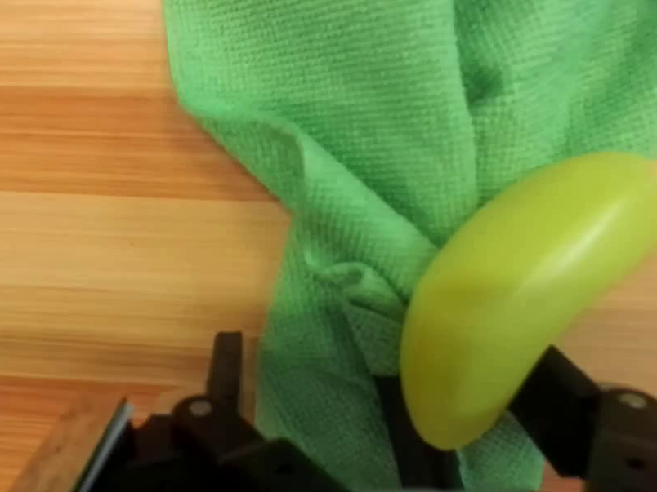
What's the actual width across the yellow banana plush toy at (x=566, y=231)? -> approximately 32 mm
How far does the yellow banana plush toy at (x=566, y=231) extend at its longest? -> approximately 79 mm
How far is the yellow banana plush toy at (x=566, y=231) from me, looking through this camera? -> approximately 132 mm
